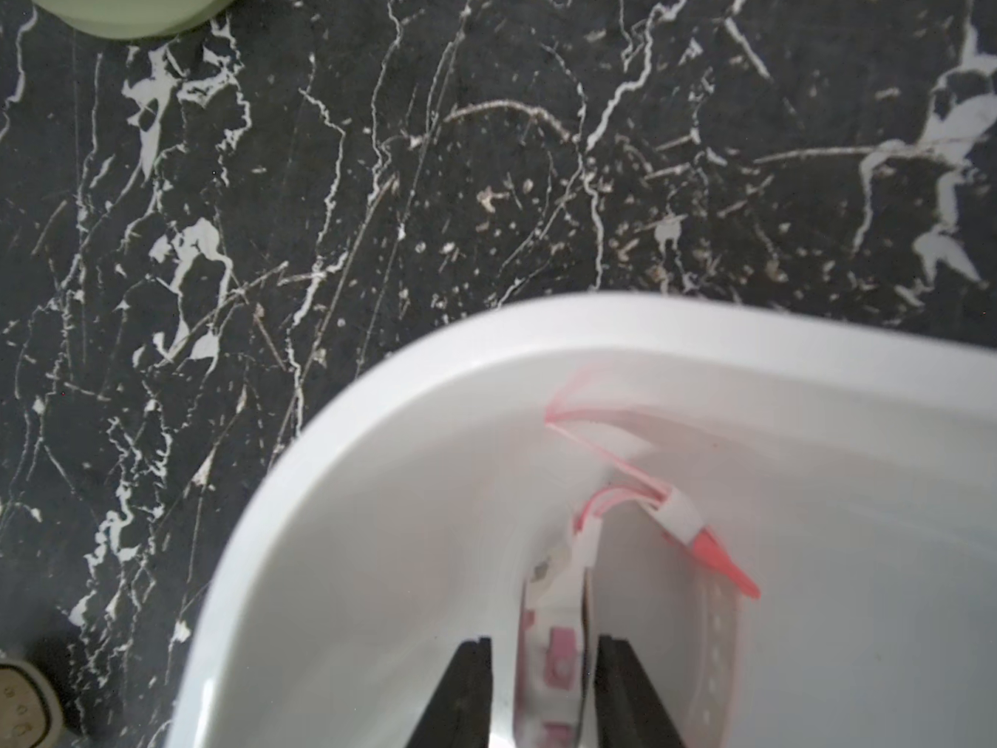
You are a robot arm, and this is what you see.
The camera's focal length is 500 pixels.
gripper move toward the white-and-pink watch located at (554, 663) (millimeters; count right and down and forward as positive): (-4, -14, -9)
